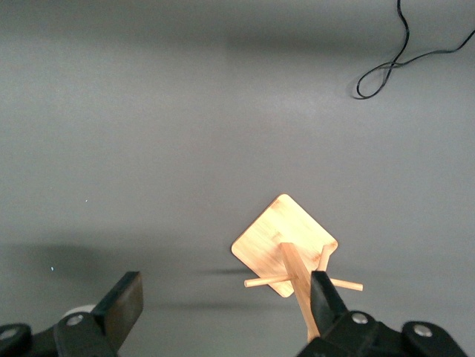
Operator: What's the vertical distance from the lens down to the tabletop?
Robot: approximately 57.4 cm
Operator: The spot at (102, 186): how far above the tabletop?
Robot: approximately 0.0 cm
